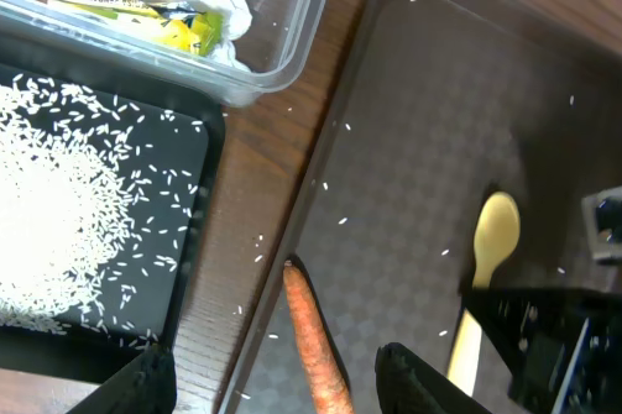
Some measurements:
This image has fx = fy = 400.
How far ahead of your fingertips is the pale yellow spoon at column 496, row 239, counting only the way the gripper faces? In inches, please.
~8.2 in

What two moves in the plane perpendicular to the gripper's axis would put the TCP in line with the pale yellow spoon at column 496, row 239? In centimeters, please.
right: 17.8 cm; down: 7.9 cm

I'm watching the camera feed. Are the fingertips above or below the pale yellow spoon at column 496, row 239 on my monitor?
below

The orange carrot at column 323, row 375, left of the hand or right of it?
right

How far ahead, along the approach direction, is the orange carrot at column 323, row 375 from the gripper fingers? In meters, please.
~0.133 m

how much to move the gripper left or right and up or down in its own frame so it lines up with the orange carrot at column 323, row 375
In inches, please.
right: 1.4 in; down: 5.7 in

